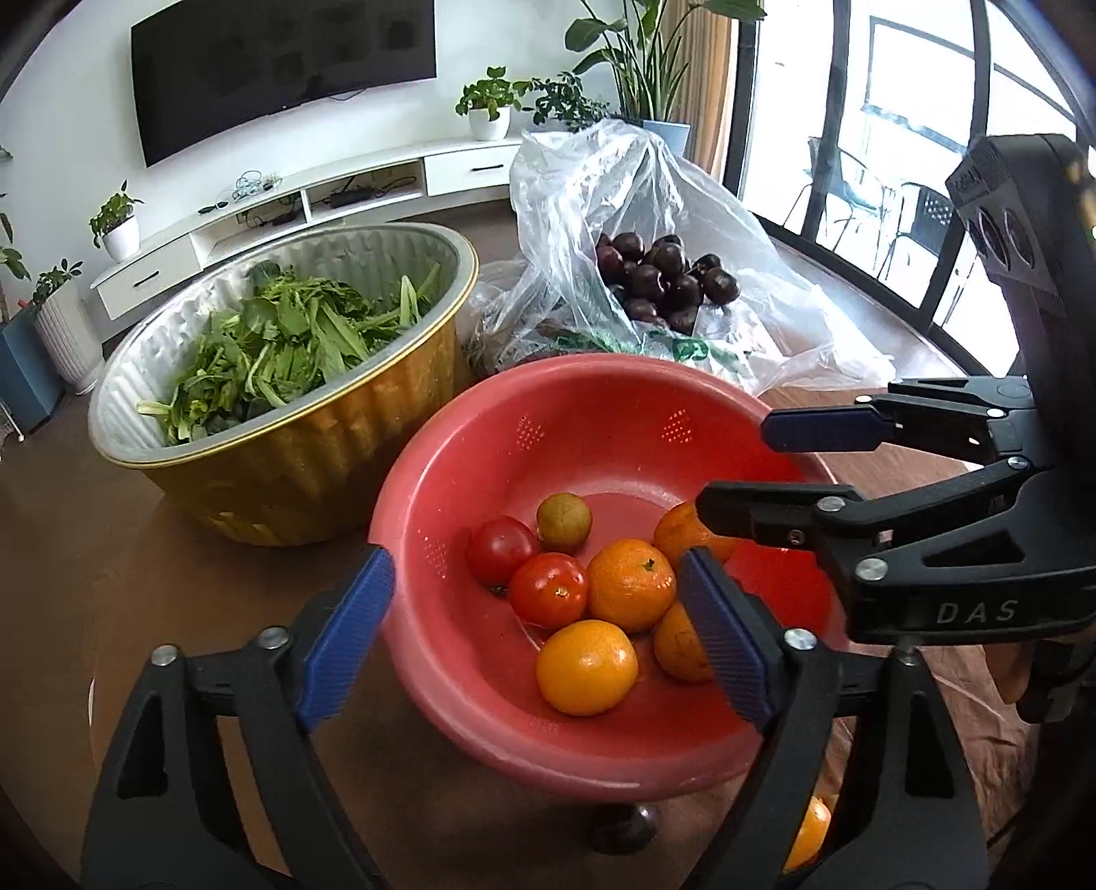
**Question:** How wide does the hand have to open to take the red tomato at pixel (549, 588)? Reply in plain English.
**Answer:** I'd estimate 3.0 cm.

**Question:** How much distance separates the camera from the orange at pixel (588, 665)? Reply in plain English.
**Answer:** 13.1 cm from the camera.

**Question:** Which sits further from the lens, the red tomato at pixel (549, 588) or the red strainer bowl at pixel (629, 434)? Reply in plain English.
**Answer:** Farther: the red strainer bowl

